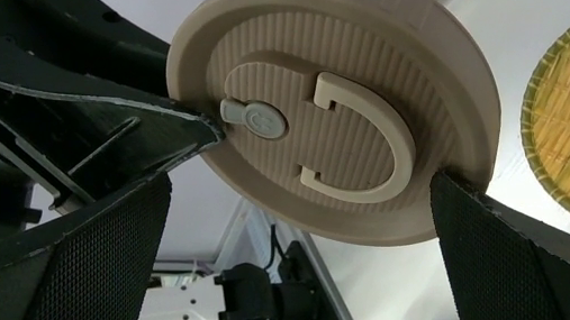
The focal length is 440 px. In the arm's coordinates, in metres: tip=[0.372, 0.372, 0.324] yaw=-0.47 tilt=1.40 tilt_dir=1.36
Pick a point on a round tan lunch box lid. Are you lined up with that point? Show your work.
Round tan lunch box lid: at (347, 85)
Going straight down, the gripper lands at: (350, 185)
Error right in the picture ≈ 0.032 m
Error up in the picture ≈ 0.019 m
Picture right, in the arm's axes = (cos(yaw), sin(yaw)) = (cos(-0.47), sin(-0.47)) = (0.892, -0.453)
Picture up, in the arm's axes = (-sin(yaw), cos(yaw)) = (0.453, 0.892)
Move = error right * picture right + error up * picture up = 0.032 * (0.892, -0.453) + 0.019 * (0.453, 0.892) = (0.037, 0.002) m
Target = tip + move = (0.372, 0.372) + (0.037, 0.002) = (0.409, 0.374) m
Distance to move = sqrt(0.037^2 + 0.002^2) = 0.037 m
Lined up (within 0.02 m)? 0.037 >= 0.02, so no
